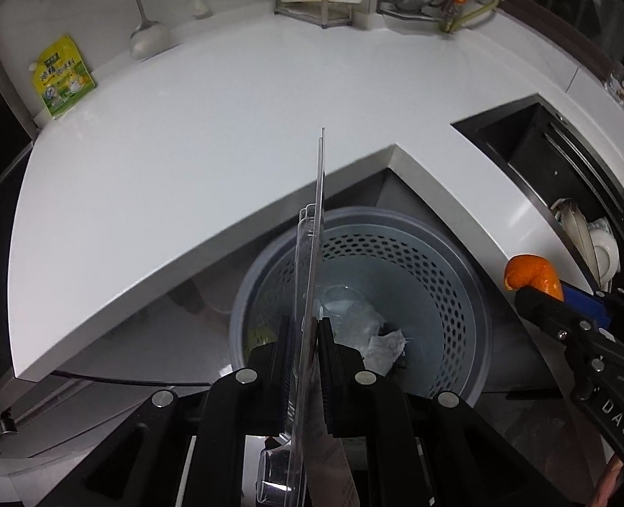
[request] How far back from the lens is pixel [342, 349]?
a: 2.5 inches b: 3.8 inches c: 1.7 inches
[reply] b: 3.8 inches
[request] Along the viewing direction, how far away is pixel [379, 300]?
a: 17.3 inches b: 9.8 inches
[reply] a: 17.3 inches
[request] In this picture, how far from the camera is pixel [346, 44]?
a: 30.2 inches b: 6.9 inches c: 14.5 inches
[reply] c: 14.5 inches
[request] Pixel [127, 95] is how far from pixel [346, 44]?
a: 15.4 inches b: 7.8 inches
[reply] a: 15.4 inches
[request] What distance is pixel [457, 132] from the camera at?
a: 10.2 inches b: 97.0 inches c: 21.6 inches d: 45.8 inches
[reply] a: 10.2 inches
